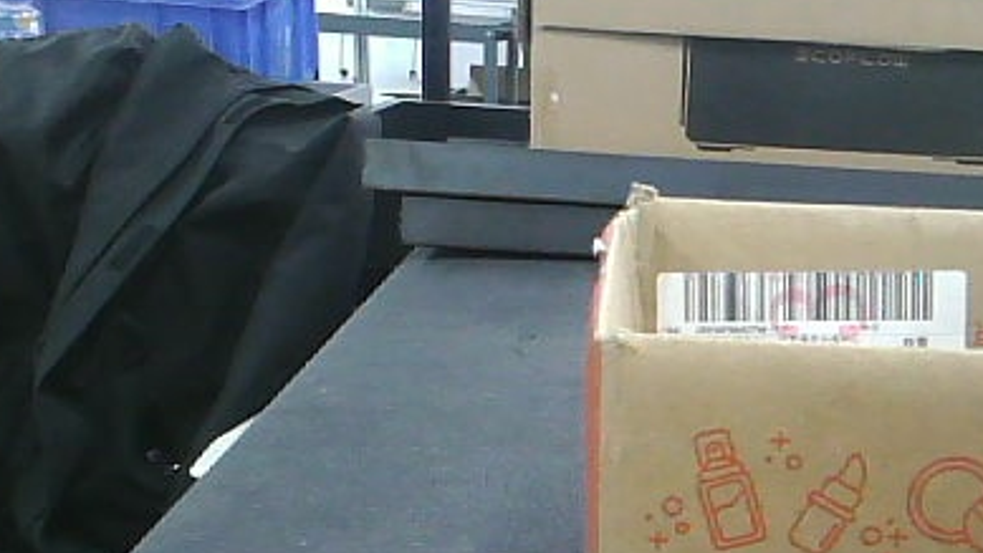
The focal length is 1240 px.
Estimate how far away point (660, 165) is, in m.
0.916
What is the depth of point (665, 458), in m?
0.273
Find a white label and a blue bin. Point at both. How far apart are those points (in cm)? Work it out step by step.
White label: at (799, 306), depth ~ 42.1 cm
Blue bin: at (248, 13), depth ~ 150.6 cm
Offset in the image plane ~ 67.1 cm
Depth offset = 150.6 - 42.1 = 108.5 cm
Distance = sqrt(offset in the image plane**2 + depth offset**2) = sqrt(67.1**2 + 108.5**2) = 127.6 cm
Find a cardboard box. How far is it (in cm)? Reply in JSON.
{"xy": [744, 8], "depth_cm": 89.9}
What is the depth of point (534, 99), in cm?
91.4
